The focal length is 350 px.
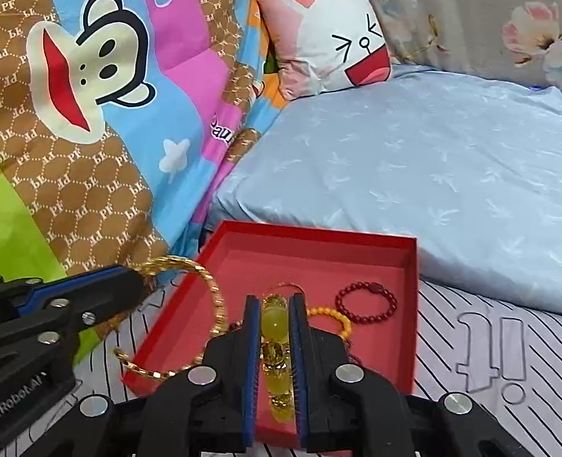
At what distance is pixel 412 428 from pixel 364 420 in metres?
0.013

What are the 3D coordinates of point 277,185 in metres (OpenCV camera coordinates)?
(-0.005, -0.064, 0.520)

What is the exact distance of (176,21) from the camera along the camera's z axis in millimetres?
465

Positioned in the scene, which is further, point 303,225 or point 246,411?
point 303,225

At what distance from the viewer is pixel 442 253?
0.376 metres

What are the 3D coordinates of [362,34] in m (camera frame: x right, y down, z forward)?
(0.215, -0.506, 0.803)

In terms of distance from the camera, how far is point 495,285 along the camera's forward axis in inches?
13.45

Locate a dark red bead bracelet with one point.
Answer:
[367,303]

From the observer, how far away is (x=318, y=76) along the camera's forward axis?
2.632 feet

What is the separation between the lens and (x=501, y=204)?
430 mm

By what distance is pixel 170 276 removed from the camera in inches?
17.87

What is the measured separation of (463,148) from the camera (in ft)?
1.847

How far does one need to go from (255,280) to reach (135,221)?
0.160 metres

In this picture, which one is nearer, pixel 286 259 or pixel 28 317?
pixel 28 317

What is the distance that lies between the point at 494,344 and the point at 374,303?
0.469 ft

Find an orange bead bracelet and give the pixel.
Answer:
[335,314]

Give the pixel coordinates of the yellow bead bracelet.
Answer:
(277, 350)

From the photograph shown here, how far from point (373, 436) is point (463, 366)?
29.7 centimetres

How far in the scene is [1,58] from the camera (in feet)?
0.849

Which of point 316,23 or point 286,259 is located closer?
point 286,259
